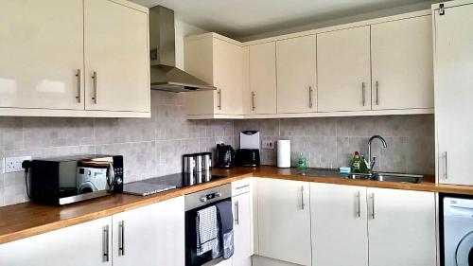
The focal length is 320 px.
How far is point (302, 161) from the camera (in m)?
3.225
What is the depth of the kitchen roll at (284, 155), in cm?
323.8
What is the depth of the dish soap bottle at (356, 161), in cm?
291.8
